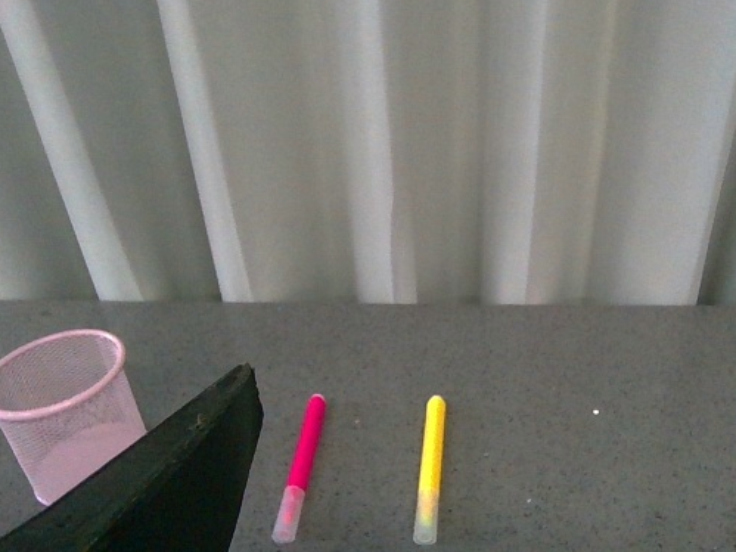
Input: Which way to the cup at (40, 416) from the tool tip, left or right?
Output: Left, I think.
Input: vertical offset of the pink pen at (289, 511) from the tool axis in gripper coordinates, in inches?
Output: The gripper should go 11.5 in down.
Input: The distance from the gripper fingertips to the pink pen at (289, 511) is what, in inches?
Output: I estimate 14.4 in.
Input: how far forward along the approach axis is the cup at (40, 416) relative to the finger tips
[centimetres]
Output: Around 18.0 cm to go.
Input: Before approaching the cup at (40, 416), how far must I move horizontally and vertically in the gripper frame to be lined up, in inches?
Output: Move 10.0 in left and 7.6 in down.
